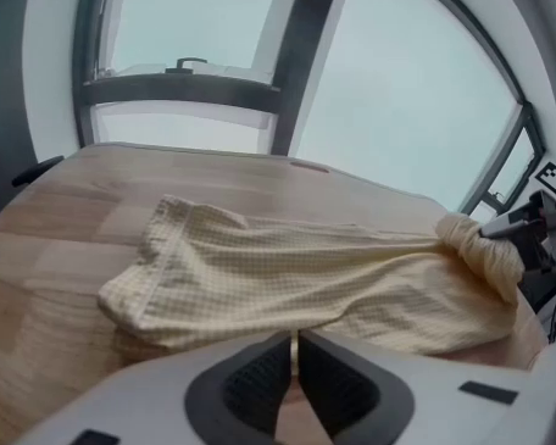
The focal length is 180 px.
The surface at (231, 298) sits 16.0 cm from the camera.
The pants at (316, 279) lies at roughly 20.1 cm from the camera.
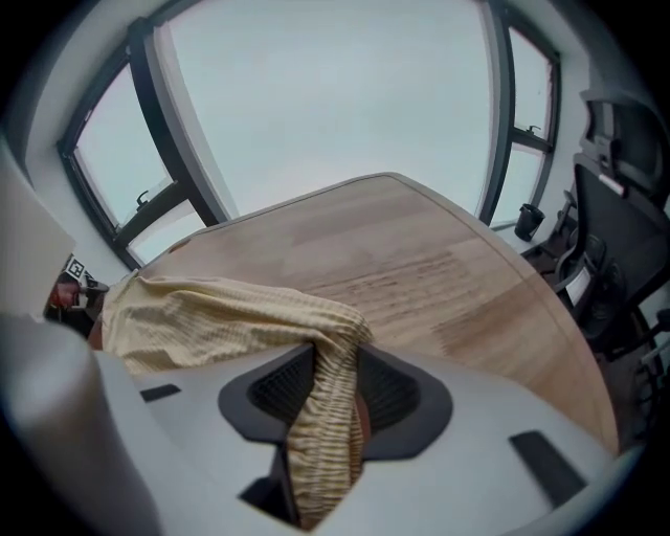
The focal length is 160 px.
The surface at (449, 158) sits 64.9 cm from the camera.
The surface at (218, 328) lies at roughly 12.2 cm from the camera.
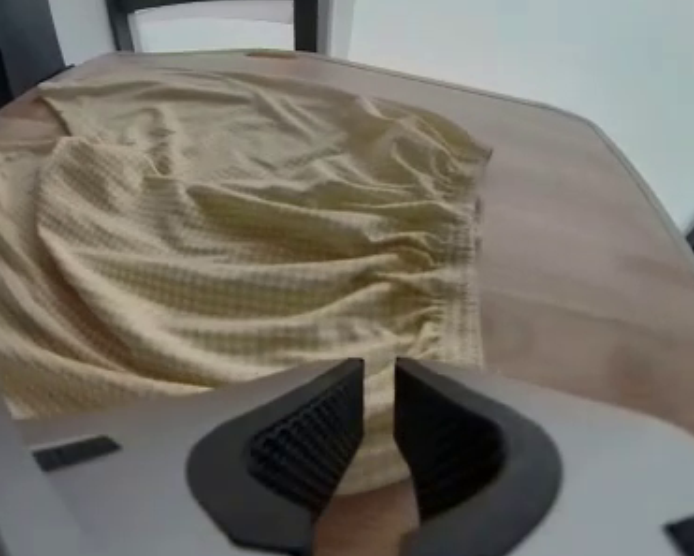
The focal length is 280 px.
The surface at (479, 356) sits 14.3 cm from the camera.
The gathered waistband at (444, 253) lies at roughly 18.0 cm from the camera.
